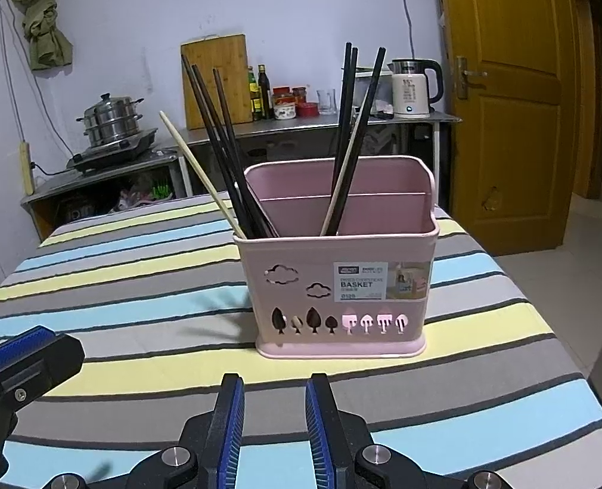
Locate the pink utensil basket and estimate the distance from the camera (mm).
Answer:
(343, 291), 270 mm

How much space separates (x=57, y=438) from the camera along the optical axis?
8.88 inches

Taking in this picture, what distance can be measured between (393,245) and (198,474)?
206mm

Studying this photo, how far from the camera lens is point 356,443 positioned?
0.261ft

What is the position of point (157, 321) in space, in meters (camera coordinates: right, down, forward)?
(-0.154, 0.080, 0.365)

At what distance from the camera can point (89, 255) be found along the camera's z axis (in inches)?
21.55

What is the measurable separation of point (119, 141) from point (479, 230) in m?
1.71

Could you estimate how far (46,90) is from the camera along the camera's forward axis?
145.6 cm

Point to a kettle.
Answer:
(412,85)

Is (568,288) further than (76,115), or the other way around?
(76,115)

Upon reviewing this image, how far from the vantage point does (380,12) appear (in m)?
1.54

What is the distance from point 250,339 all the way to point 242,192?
13.8 centimetres

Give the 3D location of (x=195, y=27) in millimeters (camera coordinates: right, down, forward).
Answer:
(-482, -1082, 1514)

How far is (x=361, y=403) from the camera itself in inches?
9.89

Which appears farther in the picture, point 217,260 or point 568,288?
point 568,288

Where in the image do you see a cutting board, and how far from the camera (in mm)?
(232, 60), 1554 mm

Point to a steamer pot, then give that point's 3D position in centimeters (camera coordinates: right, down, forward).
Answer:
(111, 118), at (-78.6, -56.3, 134.9)

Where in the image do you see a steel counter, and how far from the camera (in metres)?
[310, 124], 1.372 metres

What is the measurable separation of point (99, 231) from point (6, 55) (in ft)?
4.45

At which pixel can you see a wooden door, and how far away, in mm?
[501,73], 1361 mm

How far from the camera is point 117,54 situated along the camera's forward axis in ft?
4.95

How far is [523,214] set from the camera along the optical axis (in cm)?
169.5

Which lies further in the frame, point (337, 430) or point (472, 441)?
point (472, 441)
